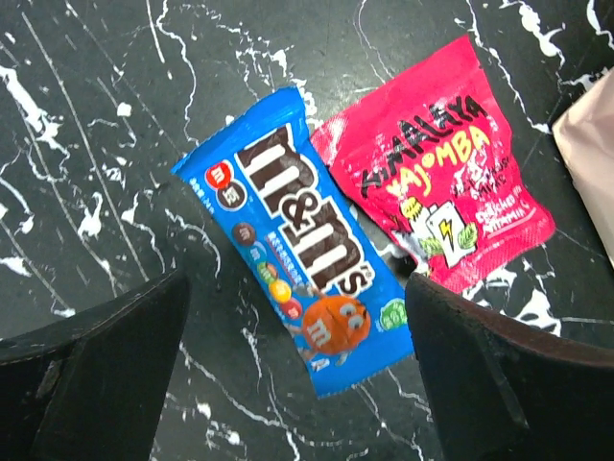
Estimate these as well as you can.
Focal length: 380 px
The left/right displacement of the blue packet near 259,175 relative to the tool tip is 16 millimeters to the left.
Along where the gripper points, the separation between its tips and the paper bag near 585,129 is 66 millimeters.
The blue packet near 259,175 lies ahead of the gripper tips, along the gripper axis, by 42 millimeters.
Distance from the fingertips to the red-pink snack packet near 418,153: 83 millimeters.
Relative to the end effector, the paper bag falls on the right.
